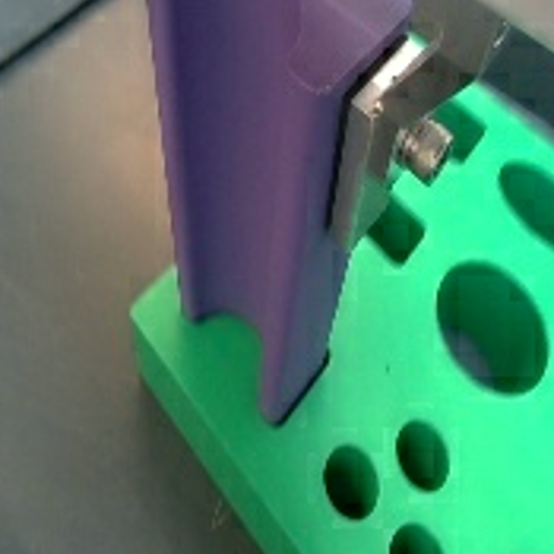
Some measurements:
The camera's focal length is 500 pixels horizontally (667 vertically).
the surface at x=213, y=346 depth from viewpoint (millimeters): 221
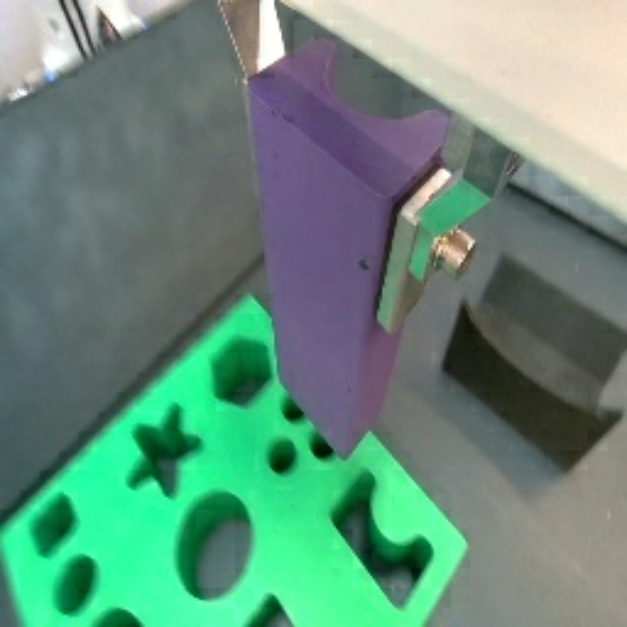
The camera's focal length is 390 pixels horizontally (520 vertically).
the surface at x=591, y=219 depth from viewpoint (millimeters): 426
